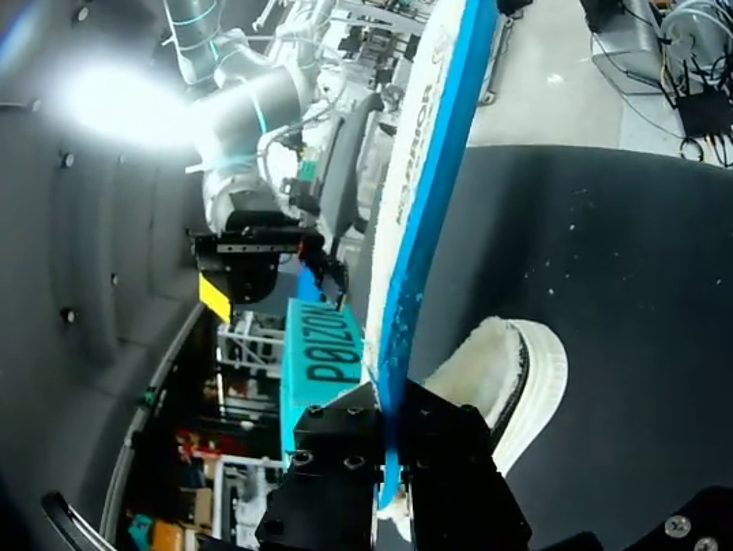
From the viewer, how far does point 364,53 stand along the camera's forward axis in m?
2.845

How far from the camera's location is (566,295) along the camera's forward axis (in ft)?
0.555

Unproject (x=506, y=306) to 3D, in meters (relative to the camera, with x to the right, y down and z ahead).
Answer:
(0.121, 0.027, 0.229)

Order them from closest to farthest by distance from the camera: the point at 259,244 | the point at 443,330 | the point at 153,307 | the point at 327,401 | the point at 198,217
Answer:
the point at 259,244 < the point at 443,330 < the point at 327,401 < the point at 153,307 < the point at 198,217

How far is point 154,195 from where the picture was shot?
125.56 inches

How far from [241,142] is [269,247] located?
18.5 centimetres

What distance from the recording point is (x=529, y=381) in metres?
0.147

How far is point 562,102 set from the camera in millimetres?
883

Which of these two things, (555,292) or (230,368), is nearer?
(555,292)

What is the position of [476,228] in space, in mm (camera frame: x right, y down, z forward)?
(116, -51, 289)

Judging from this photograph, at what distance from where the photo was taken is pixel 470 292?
0.927ft

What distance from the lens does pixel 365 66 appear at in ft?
9.747

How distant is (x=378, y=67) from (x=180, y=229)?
13.656 feet

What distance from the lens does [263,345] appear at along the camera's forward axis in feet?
12.902

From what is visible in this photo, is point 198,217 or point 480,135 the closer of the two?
point 480,135

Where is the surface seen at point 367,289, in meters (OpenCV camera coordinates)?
(0.002, 0.031, 0.625)

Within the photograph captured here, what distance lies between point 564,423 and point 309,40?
1477mm

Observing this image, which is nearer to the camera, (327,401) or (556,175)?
(556,175)

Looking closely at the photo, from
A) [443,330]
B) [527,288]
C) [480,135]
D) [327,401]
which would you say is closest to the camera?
[527,288]

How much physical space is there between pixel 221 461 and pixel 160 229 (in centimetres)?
354.7

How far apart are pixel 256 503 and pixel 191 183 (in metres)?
4.859

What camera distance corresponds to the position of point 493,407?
15.3 centimetres

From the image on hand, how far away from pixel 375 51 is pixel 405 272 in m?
4.227
